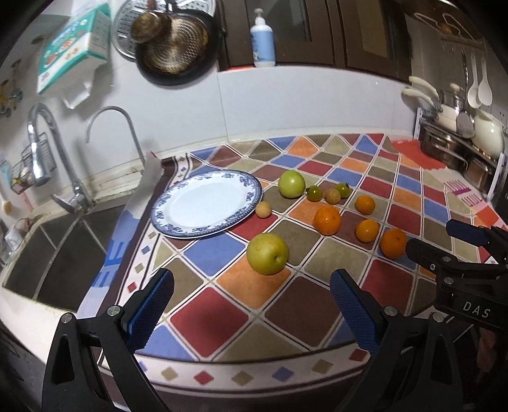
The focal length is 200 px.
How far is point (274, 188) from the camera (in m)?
0.378
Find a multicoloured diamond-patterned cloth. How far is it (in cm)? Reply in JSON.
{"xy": [222, 314], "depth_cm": 19.3}
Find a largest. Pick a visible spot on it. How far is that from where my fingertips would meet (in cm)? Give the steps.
Where the fingertips would meet: at (251, 265), depth ≈ 13.1 cm
Largest: at (267, 254), depth ≈ 20.7 cm
Forward = object depth - fingertip depth = 20.7 - 13.1 = 7.6 cm
Right of the fingertips ≈ 1.7 cm
Down from the fingertips ≈ 0.7 cm
Total distance = sqrt(forward^2 + right^2 + down^2) = sqrt(7.6^2 + 1.7^2 + 0.7^2) = 7.8 cm
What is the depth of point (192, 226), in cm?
30.9
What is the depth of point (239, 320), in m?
0.186
